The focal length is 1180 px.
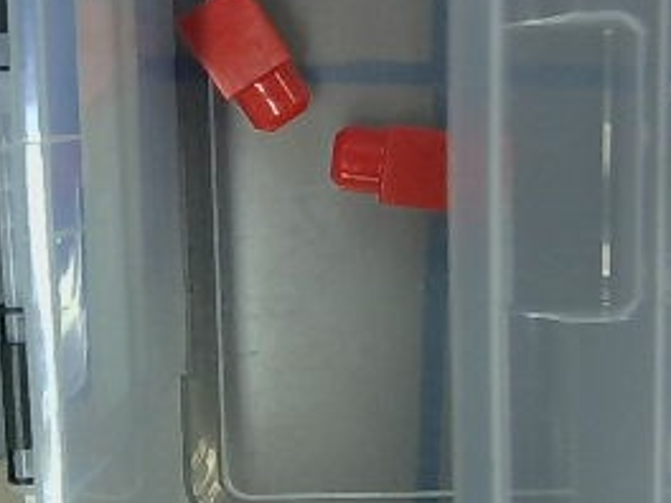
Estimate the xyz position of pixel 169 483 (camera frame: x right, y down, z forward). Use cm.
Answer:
(-6.8, 9.5, 47.9)

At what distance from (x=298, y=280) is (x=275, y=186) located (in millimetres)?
41

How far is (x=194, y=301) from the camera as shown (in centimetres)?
49.7

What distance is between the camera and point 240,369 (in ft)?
1.648

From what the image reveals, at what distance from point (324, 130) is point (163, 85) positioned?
71 millimetres

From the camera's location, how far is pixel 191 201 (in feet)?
1.612

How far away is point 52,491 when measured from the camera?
0.330m

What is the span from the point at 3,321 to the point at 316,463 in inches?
8.07

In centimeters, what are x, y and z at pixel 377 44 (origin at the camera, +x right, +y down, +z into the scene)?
(1.7, -8.5, 48.5)

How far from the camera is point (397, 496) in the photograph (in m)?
0.512

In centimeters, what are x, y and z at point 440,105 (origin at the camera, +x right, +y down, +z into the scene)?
(4.3, -6.0, 49.0)

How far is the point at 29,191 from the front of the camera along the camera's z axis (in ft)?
1.068

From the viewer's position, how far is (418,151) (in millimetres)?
459

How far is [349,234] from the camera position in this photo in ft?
1.627

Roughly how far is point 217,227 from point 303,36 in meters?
0.087

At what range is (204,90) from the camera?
1.591 feet
